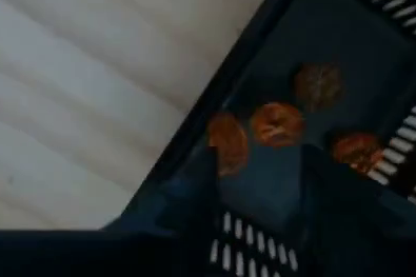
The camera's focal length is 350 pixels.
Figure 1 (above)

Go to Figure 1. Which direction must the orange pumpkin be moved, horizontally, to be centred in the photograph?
left
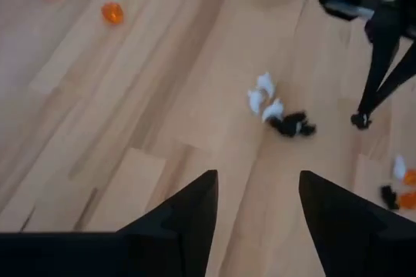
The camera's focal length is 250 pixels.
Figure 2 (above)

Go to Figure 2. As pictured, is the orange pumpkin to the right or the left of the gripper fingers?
left
